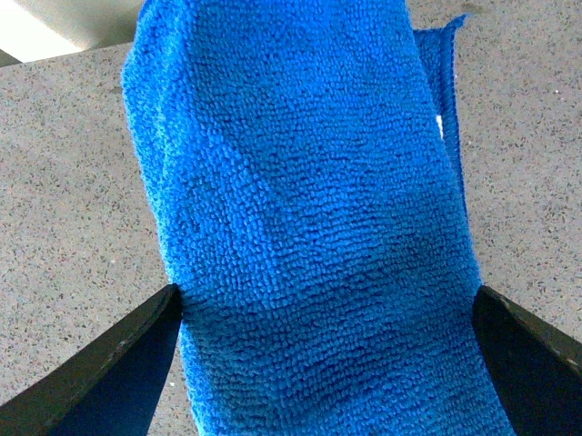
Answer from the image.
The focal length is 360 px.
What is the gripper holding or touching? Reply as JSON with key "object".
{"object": "blue towel"}

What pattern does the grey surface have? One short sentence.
It is speckled with small dark and light flecks.

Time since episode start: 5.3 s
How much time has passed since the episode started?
5.3 s

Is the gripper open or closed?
Open

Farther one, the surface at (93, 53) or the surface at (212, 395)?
the surface at (93, 53)

